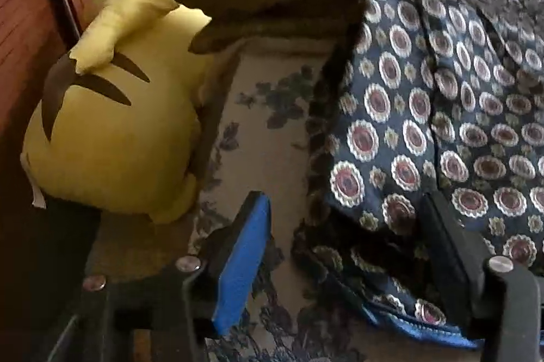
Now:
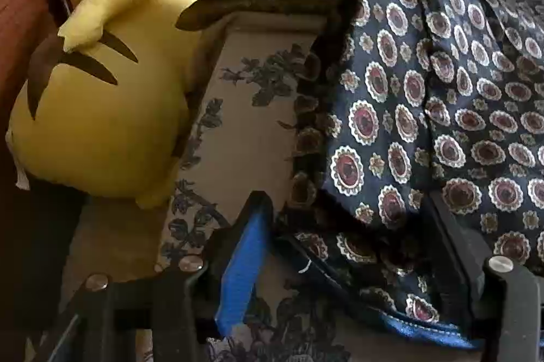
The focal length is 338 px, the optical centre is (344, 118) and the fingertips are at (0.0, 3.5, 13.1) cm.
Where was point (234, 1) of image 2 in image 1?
[245, 27]
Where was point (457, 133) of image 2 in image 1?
[461, 148]
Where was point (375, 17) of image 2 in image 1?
[377, 42]
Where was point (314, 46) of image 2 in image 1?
[323, 69]
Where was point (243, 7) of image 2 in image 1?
[254, 32]
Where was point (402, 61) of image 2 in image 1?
[407, 80]
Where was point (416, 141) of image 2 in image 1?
[424, 154]
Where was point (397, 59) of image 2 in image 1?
[401, 79]
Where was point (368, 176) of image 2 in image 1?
[369, 187]
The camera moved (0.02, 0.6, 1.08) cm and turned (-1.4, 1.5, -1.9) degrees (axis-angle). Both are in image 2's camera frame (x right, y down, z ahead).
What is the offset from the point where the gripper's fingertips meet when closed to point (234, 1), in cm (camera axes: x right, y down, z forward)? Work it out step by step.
Same point in image 1: (245, 27)
Lens distortion: too large to triangulate
Depth ≈ 19.3 cm
Right of the camera ≈ -6.9 cm
Down from the camera ≈ -7.3 cm
From the fingertips = (right, down, depth) - fingertips = (-6.9, -7.3, 19.3) - (0.0, 3.5, 13.1) = (-6.9, -10.8, 6.2) cm
Between the fingers? no
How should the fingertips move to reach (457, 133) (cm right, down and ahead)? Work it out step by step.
Same point in image 1: (461, 148)
Lens distortion: too large to triangulate
Depth ≈ 15.1 cm
Right of the camera ≈ 5.3 cm
Down from the camera ≈ 0.7 cm
From the fingertips = (right, down, depth) - fingertips = (5.3, 0.7, 15.1) - (0.0, 3.5, 13.1) = (5.3, -2.8, 2.0) cm
Between the fingers? no
